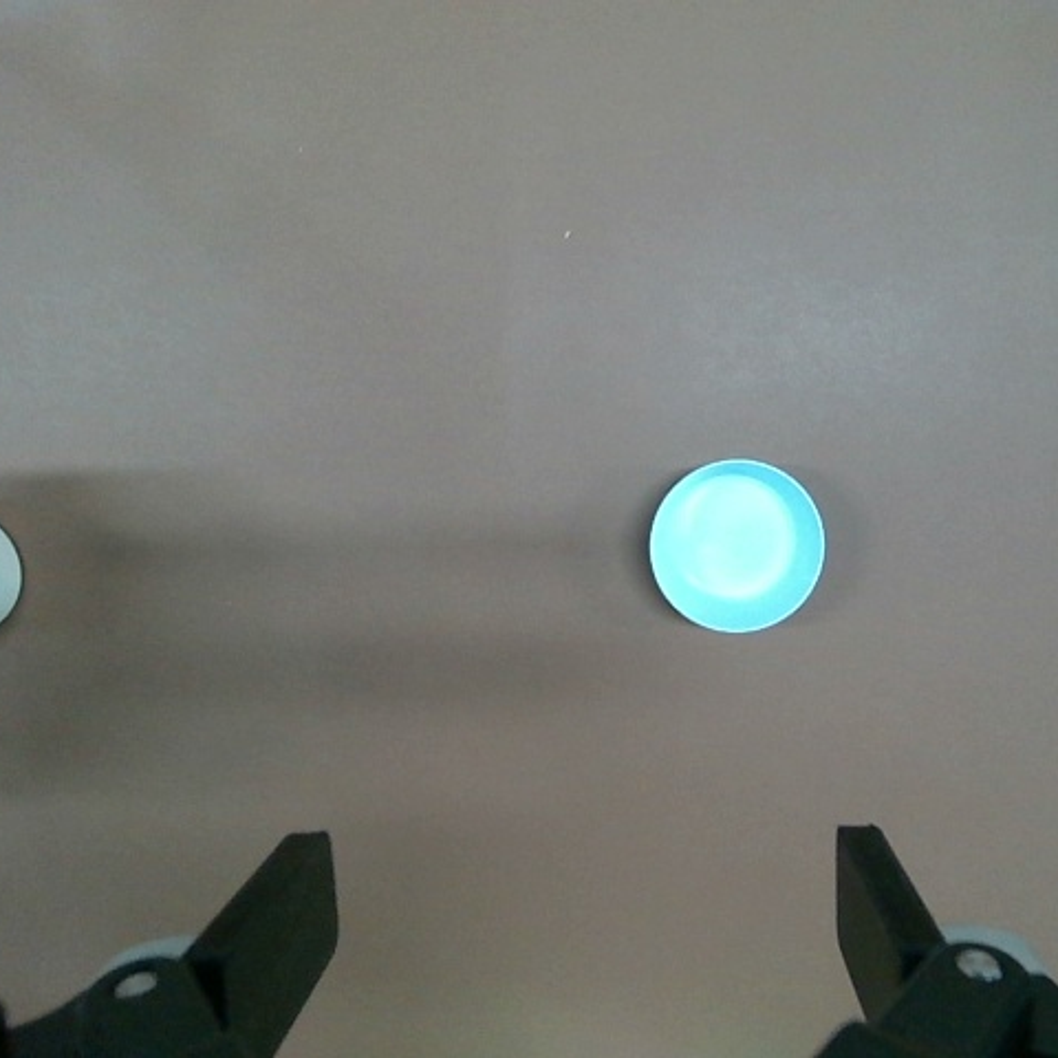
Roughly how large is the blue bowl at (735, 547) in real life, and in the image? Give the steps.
Real size ~ 12.4 cm
Edges: (649, 546), (825, 546)
Size in the image = 825 - 649 = 176 px
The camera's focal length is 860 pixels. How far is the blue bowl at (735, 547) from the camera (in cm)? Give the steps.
Depth = focal length * real size / size in the image = 860 * 12.4 / 176 = 60.6 cm
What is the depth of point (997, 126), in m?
0.586
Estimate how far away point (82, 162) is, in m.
0.606
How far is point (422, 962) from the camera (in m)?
0.681
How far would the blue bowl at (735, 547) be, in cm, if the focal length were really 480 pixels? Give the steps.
Depth = focal length * real size / size in the image = 480 * 12.4 / 176 = 33.8 cm
